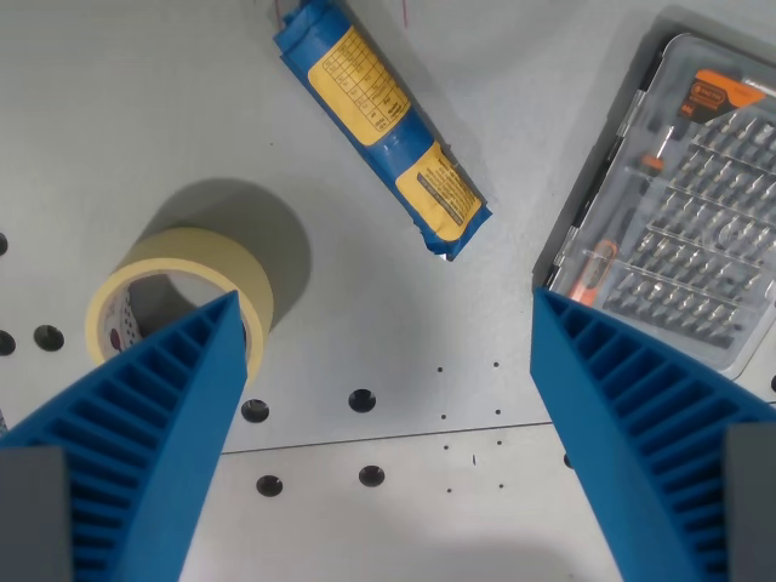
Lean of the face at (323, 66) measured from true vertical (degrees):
71°
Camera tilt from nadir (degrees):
23°
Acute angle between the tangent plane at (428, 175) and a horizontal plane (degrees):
9°
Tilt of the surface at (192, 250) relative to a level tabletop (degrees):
89°
